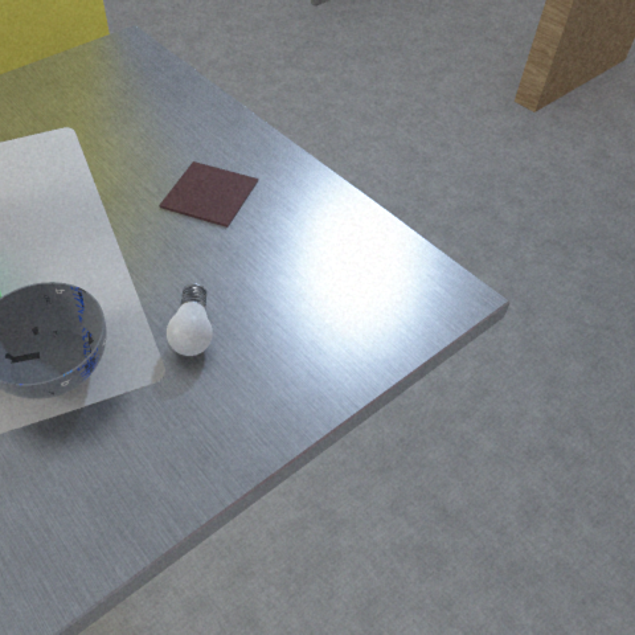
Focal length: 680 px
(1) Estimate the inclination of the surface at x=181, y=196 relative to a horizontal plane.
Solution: 0°.
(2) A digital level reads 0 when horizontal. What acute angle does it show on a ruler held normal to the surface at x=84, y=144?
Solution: 87°.
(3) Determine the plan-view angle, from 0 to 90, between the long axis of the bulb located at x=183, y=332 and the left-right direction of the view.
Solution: 89°.
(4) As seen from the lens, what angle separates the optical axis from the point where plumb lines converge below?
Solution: 40°.
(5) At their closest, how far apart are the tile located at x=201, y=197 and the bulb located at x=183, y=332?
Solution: 12.2 centimeters.
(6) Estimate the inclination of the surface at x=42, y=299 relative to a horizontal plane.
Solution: 76°.
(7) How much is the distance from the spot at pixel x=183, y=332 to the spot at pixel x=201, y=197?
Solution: 23.8 centimeters.
